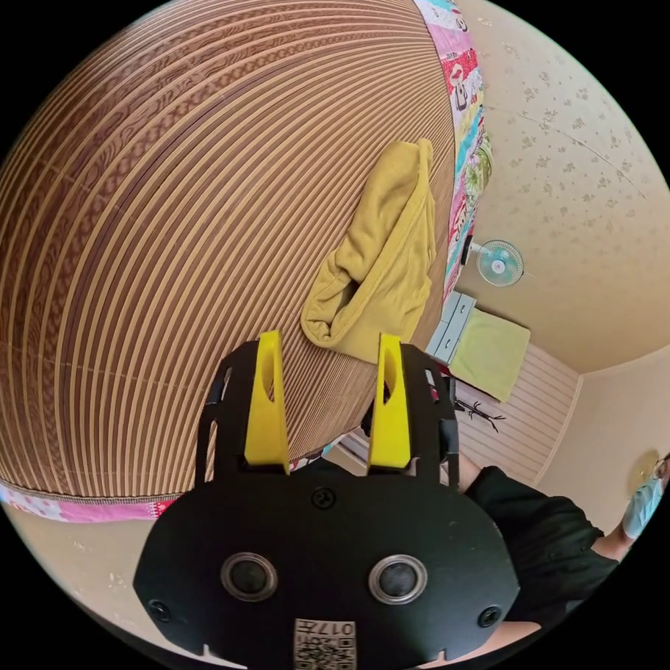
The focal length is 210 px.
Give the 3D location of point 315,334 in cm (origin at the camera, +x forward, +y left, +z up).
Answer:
(21.5, 2.0, 0.0)

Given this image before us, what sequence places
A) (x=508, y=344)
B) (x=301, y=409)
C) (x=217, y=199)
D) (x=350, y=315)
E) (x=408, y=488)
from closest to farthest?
(x=408, y=488) < (x=217, y=199) < (x=350, y=315) < (x=301, y=409) < (x=508, y=344)

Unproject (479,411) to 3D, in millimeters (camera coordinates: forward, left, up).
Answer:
(2178, -1862, -967)

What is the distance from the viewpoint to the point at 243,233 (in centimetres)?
12.9

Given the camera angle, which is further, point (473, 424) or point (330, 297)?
point (473, 424)

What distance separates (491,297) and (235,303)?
8.637 feet

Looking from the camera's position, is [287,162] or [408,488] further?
[287,162]

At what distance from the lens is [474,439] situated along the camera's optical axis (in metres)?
2.144

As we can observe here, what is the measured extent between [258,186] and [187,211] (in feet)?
0.174

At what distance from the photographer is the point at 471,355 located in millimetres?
2166

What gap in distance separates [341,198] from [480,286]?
2407 mm

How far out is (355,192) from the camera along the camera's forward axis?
7.56 inches

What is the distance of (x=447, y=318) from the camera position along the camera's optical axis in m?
2.239

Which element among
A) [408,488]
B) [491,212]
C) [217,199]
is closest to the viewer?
[408,488]

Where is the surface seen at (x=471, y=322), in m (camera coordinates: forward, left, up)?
(2.227, -1.676, 0.163)

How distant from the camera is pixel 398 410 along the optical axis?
77 millimetres

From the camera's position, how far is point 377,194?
18.0 centimetres

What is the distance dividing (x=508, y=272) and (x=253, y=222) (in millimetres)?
1698

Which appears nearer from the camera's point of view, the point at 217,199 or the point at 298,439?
the point at 217,199

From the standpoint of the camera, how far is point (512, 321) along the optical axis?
206.6 centimetres

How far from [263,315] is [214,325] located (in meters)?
0.045

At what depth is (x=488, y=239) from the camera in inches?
51.61
